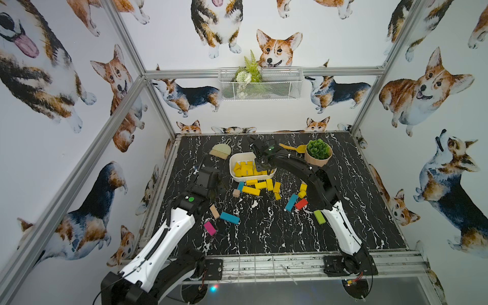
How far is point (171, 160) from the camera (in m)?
1.137
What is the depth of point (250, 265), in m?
0.771
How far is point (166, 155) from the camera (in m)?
1.191
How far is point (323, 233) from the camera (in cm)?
84.1
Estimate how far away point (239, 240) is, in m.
0.828
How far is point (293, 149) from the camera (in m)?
1.149
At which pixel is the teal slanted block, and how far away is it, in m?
(291, 202), 0.929 m
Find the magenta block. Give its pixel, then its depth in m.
(208, 226), 0.861 m
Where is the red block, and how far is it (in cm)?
(300, 204), 92.7 cm
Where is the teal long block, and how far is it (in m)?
(231, 218), 0.880 m
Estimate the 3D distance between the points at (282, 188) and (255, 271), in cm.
39.5
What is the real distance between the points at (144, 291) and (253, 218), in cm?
54.1
